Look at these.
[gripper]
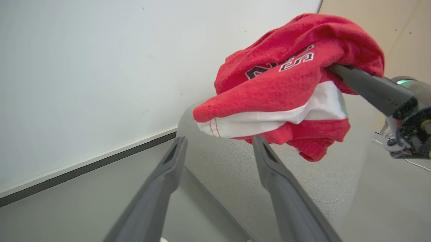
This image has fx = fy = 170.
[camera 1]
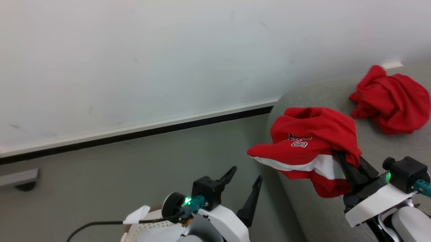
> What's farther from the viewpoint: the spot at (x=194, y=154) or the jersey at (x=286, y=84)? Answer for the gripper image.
the spot at (x=194, y=154)
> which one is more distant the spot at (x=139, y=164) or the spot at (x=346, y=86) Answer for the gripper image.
the spot at (x=139, y=164)
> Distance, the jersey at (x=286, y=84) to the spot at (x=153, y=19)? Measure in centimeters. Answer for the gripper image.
63.0 centimeters
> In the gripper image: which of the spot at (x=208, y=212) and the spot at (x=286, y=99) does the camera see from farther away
the spot at (x=208, y=212)
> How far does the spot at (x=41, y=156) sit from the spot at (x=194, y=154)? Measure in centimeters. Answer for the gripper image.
53.1 centimeters
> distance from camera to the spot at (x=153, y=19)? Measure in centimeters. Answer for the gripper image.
57.5 centimeters
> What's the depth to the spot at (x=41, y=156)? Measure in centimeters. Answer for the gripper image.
53.6 centimeters
